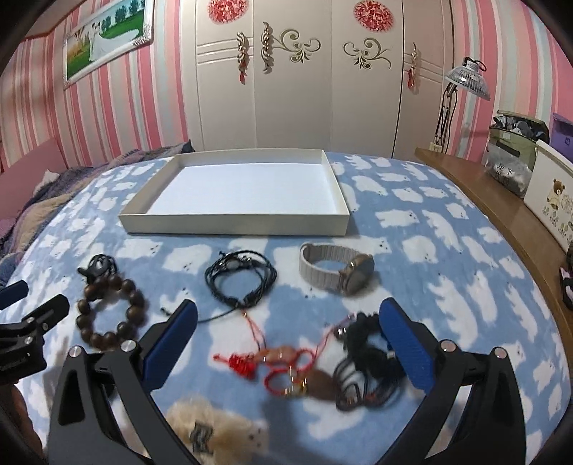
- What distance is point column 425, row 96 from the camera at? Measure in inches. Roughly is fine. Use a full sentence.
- Judging by eye, point column 425, row 96 is 36 inches from the camera.
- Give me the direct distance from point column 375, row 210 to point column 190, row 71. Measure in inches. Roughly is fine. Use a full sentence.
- Between point column 375, row 210 and point column 190, row 71, the distance is 48 inches.
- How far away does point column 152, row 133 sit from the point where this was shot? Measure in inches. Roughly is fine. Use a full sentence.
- From the viewpoint of this photo, point column 152, row 133 is 60 inches away.
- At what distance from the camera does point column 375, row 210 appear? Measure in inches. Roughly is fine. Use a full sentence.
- Point column 375, row 210 appears at a camera distance of 13 inches.
